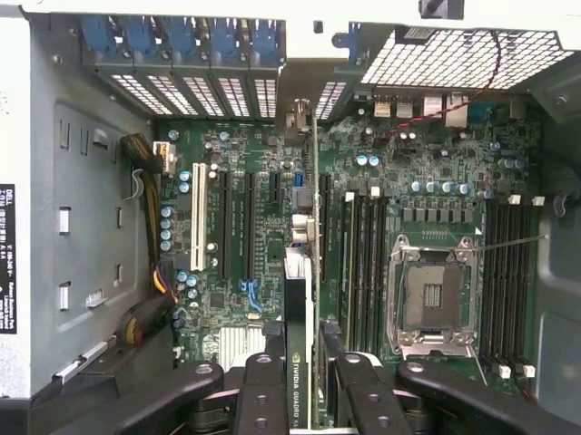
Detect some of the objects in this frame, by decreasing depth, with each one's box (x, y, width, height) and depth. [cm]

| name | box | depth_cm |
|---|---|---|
| green computer motherboard | [156, 103, 386, 290] | 30.0 |
| black cable bundle | [115, 293, 60, 52] | 23.0 |
| black cable bundle | [120, 133, 42, 130] | 22.4 |

